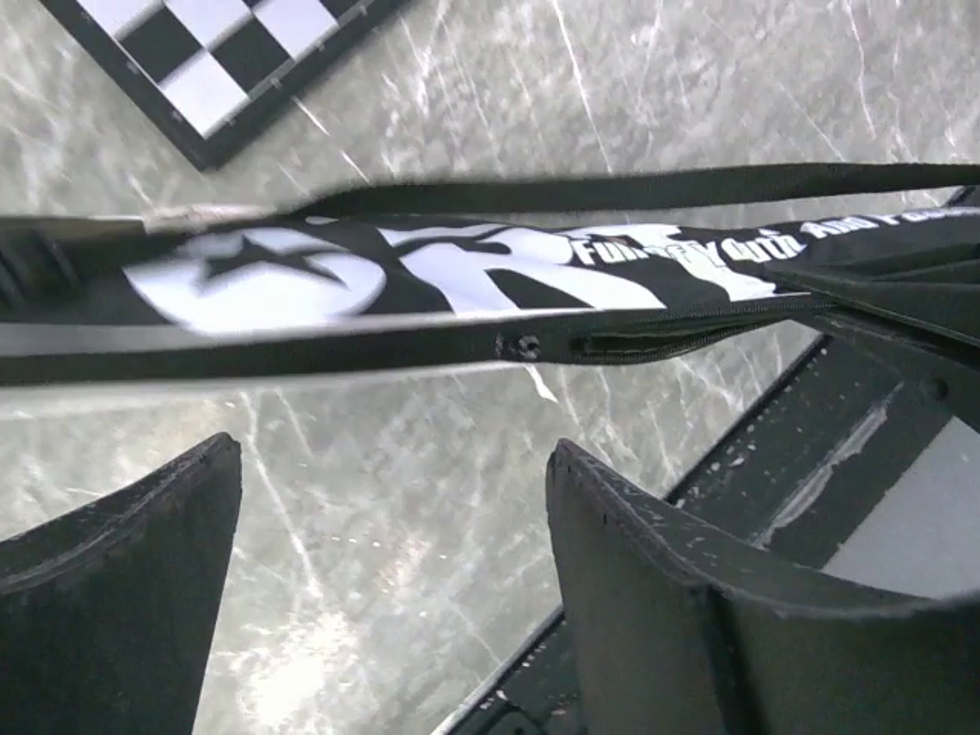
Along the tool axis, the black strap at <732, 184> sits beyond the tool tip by 0.294 meters.
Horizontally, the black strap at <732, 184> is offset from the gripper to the right.
